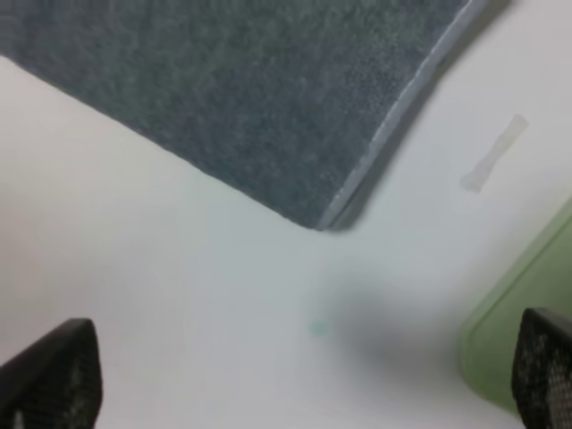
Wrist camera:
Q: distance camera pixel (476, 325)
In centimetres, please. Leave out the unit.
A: 28.3
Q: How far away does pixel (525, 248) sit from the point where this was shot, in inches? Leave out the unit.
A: 10.5
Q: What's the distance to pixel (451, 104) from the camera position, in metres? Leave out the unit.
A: 0.241
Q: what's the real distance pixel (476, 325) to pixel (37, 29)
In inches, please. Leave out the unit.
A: 9.7
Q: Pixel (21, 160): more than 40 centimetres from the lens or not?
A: no
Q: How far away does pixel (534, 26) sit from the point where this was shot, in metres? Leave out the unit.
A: 0.227
